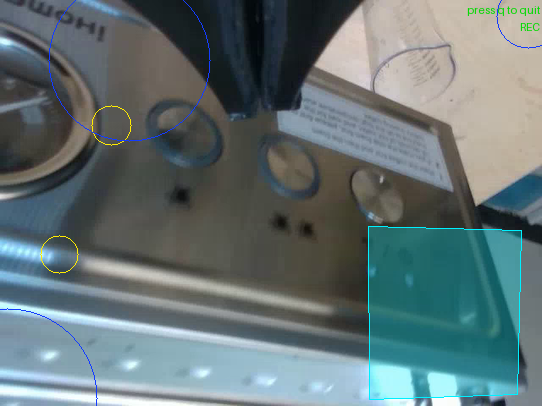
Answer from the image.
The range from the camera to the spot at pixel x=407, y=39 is 32.0 cm.
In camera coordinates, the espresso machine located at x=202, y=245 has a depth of 11.6 cm.
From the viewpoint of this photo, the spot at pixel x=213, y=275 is 11.4 cm away.
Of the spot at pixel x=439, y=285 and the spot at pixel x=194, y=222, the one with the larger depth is the spot at pixel x=439, y=285.
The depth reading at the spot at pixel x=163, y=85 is 13.6 cm.
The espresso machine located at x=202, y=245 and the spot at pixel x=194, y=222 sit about 0.6 cm from each other.
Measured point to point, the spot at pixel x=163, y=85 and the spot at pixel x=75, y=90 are 2.3 cm apart.
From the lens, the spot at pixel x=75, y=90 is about 12.1 cm away.
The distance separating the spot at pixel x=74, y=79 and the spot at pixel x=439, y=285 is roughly 11.2 cm.
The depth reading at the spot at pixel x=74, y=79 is 12.2 cm.
